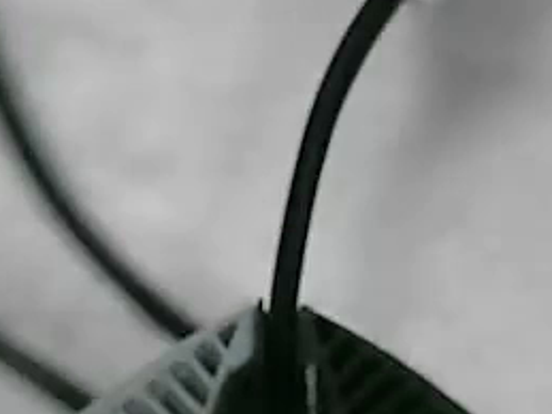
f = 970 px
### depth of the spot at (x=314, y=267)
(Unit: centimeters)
Depth: 14.7 cm.

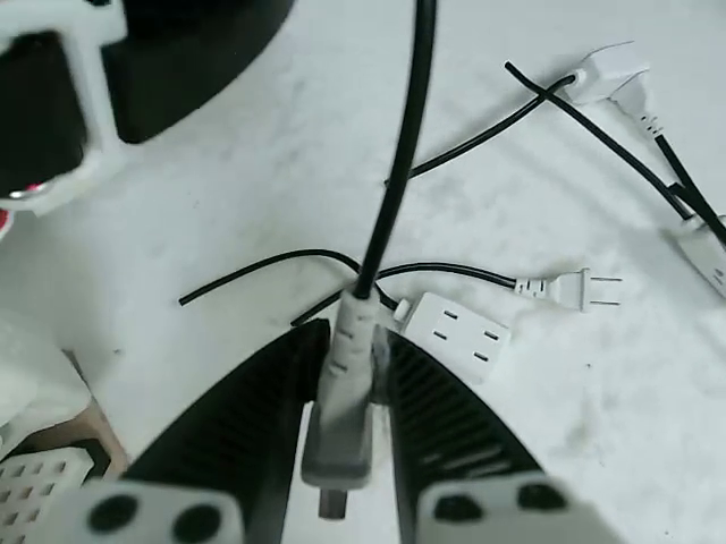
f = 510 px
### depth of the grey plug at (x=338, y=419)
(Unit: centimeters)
Depth: 12.0 cm.

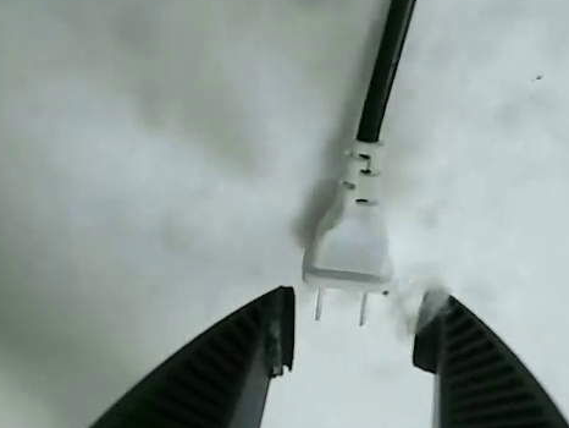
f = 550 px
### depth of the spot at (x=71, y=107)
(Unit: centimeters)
Depth: 14.1 cm.

